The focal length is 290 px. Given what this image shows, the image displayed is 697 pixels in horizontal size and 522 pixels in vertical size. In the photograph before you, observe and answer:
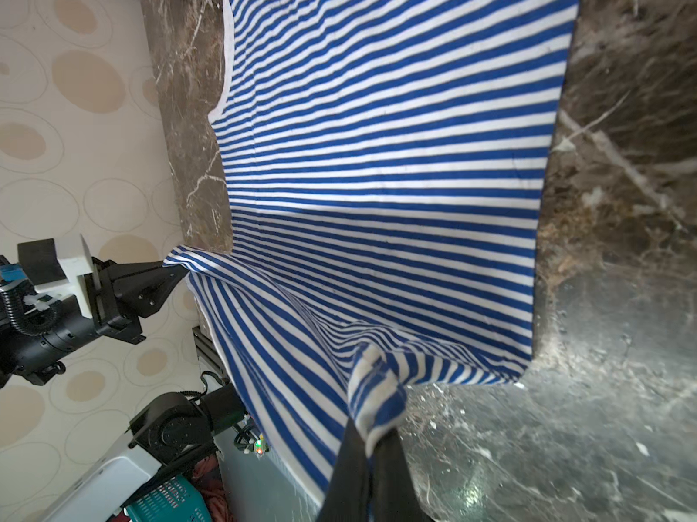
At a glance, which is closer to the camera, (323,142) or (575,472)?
(575,472)

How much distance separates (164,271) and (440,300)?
0.358 meters

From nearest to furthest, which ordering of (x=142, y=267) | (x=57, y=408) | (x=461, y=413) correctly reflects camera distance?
(x=461, y=413)
(x=142, y=267)
(x=57, y=408)

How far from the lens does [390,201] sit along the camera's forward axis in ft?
0.695

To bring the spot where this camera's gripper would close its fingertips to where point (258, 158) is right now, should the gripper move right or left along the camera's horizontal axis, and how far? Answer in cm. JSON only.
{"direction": "left", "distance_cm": 11.1}

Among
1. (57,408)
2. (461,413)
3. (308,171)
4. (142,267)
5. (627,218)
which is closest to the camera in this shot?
(627,218)

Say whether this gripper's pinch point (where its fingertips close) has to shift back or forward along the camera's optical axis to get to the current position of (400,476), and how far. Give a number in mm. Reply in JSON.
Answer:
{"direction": "back", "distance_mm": 29}

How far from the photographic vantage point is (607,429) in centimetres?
13.7

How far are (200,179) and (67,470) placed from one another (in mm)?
621

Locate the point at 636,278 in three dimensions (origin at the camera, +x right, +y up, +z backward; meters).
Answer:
(0.127, -0.007, -0.119)

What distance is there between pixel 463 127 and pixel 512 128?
27 millimetres

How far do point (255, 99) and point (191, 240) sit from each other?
40.3cm

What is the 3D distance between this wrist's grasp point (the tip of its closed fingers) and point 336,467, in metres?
0.027

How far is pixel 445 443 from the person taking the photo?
218 mm

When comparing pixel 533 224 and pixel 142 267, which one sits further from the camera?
pixel 142 267

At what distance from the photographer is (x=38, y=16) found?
56.9 cm

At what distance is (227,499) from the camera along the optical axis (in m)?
0.808

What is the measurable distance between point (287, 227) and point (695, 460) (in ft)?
1.061

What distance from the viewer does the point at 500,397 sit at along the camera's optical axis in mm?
177

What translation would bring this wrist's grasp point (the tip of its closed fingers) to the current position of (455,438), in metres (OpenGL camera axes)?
(0.071, -0.071, -0.115)

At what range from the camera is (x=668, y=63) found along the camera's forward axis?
10.2 centimetres

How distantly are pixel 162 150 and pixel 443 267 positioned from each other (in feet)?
2.435

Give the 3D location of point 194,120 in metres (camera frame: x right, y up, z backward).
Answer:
(-0.250, 0.215, -0.501)

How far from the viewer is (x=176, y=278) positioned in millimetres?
411

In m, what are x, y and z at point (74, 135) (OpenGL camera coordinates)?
(-0.526, 0.227, -0.610)

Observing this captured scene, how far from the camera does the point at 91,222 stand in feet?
2.088

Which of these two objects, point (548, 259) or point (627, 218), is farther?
point (548, 259)
